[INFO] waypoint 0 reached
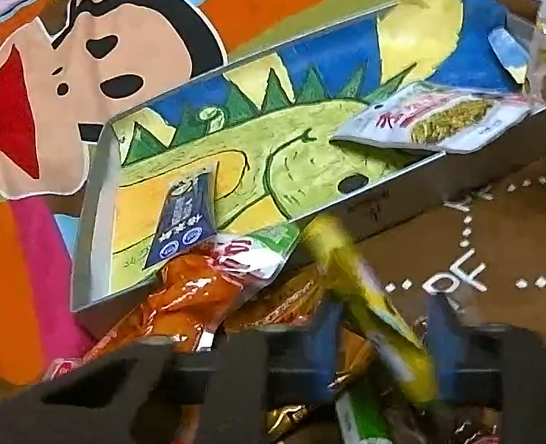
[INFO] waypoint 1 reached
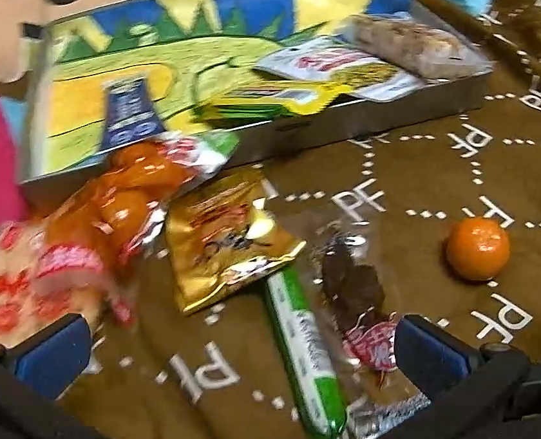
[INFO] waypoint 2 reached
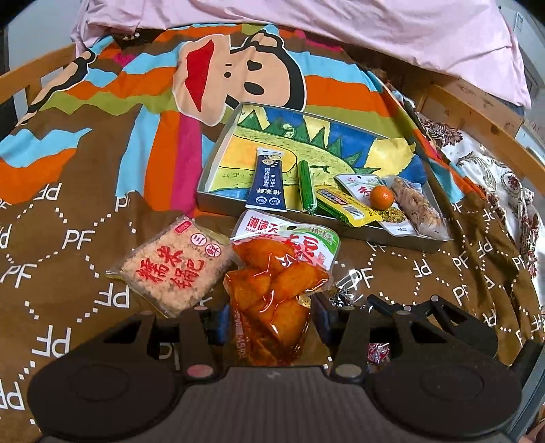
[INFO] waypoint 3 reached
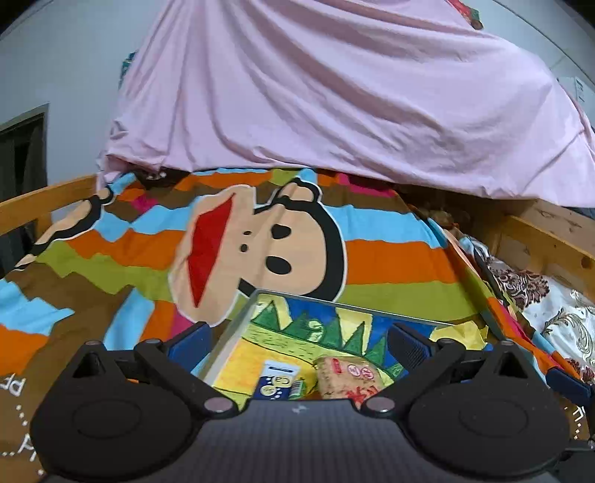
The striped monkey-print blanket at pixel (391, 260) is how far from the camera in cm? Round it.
47 centimetres.

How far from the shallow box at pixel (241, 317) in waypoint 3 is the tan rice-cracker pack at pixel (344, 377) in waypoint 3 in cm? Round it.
17 centimetres.

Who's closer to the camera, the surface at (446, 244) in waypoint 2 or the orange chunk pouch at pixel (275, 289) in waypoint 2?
The orange chunk pouch at pixel (275, 289) in waypoint 2.

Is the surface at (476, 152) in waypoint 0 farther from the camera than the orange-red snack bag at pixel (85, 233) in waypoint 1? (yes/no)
Yes.

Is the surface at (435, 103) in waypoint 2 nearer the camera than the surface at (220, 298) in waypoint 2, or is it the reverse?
The surface at (220, 298) in waypoint 2.

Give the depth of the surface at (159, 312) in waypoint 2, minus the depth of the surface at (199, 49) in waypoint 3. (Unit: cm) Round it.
-43 centimetres.

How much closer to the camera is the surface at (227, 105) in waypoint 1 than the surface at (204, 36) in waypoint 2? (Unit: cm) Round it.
12 centimetres.

